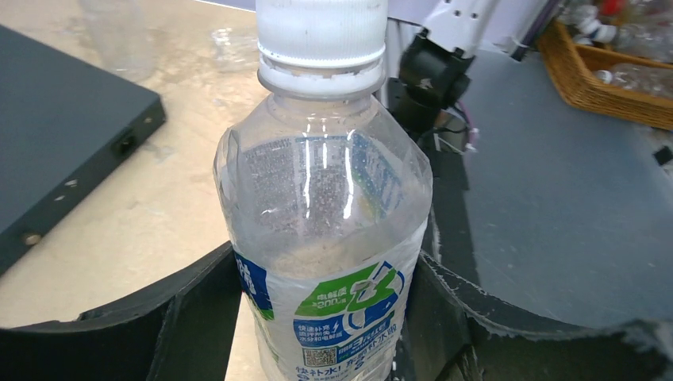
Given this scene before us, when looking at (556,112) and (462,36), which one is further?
(556,112)

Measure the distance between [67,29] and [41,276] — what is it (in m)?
0.40

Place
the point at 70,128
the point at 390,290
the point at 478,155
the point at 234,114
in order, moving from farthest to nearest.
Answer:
the point at 478,155
the point at 234,114
the point at 70,128
the point at 390,290

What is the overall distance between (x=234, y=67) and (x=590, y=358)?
1.878 ft

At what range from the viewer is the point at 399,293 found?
4.26 inches

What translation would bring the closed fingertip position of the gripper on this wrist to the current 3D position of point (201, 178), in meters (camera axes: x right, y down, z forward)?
(-0.162, -0.040, 0.268)

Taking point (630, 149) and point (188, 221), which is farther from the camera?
point (630, 149)

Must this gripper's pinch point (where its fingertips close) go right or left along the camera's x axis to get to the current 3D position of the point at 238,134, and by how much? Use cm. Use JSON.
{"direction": "left", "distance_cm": 2.2}

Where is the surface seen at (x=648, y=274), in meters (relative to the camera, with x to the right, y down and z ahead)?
(0.426, 0.114, 0.469)

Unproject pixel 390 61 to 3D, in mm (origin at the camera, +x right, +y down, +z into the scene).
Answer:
(89, -237, 621)

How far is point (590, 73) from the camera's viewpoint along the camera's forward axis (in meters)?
0.62

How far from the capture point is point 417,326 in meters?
0.11

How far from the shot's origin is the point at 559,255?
45.5cm

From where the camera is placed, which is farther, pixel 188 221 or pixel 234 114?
pixel 234 114

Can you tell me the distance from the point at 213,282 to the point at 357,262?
4.7cm

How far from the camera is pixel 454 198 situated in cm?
47.2

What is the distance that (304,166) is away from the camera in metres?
0.09

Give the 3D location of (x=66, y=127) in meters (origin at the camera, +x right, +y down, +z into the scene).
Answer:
(-0.298, -0.070, 0.368)

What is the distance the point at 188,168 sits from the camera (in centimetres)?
42.0

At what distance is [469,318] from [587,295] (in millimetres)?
469

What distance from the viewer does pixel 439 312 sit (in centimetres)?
8.8

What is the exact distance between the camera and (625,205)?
53.6 centimetres

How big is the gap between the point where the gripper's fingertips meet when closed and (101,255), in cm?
30.9

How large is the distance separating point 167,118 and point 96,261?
0.20 meters

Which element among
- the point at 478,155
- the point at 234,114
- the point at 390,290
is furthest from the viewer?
the point at 478,155

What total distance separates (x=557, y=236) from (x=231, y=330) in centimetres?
48.8

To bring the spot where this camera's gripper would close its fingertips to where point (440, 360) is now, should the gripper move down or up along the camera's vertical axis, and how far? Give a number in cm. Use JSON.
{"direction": "down", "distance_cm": 1.9}
